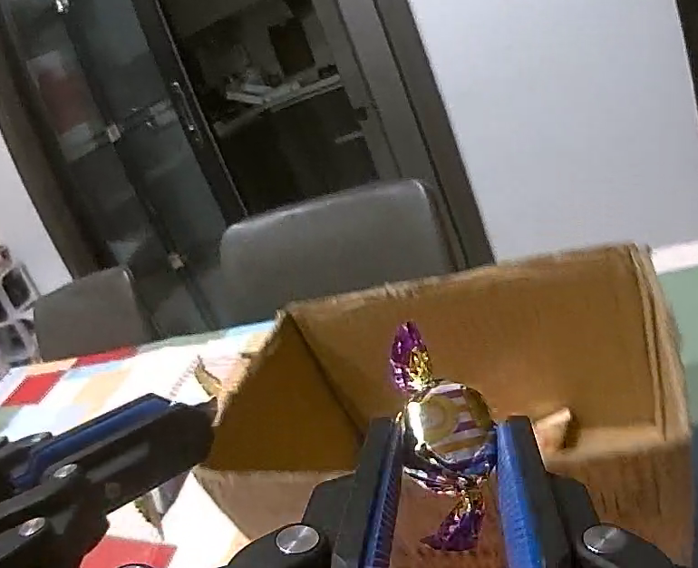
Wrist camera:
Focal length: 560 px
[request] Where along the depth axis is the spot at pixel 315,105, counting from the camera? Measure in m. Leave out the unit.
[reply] 3.492
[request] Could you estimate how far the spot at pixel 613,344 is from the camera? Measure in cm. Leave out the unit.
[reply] 31.5
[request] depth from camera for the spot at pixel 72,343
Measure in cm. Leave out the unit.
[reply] 101.9
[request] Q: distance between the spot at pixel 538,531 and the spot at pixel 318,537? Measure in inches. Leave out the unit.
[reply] 1.3
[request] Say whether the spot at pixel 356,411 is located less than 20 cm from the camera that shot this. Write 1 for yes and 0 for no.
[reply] 0
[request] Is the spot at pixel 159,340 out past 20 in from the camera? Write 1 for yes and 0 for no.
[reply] 1
